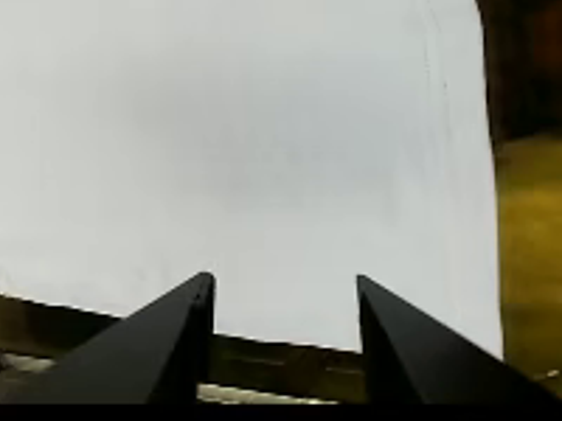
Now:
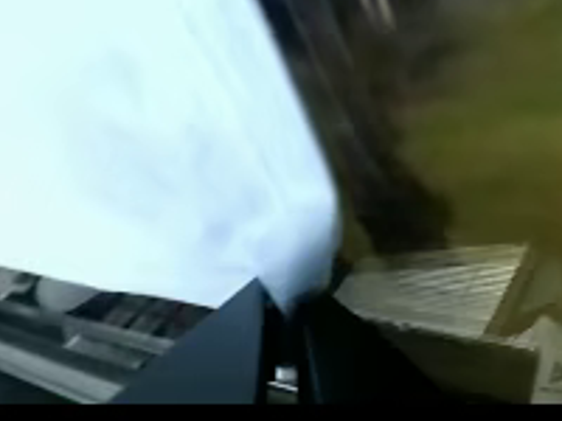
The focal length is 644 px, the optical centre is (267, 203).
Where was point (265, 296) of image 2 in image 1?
on the gripper
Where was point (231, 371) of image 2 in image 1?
on the gripper
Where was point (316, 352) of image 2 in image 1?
on the gripper
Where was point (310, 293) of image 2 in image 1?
on the gripper
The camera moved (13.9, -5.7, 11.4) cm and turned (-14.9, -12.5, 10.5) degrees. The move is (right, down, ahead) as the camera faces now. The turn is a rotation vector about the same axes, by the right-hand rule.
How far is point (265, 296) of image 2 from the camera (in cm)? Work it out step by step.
Same point in image 1: it moves with the camera, so can't triangulate
Estimated depth ~ 14.8 cm
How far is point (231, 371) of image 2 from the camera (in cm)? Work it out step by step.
Same point in image 1: it moves with the camera, so can't triangulate
Estimated depth ~ 11.1 cm
